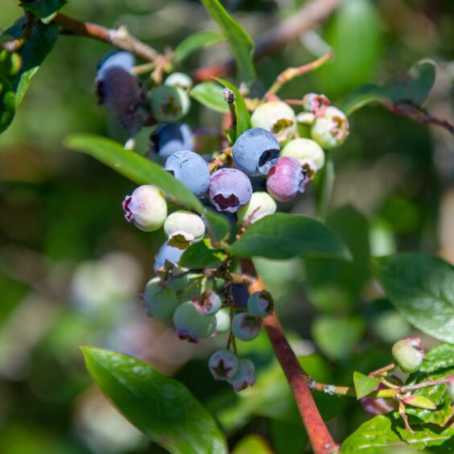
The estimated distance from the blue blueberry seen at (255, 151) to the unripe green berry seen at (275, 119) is 22 millimeters.
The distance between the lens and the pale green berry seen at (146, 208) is 241 millimeters.
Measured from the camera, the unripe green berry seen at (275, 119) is 268 millimeters away.
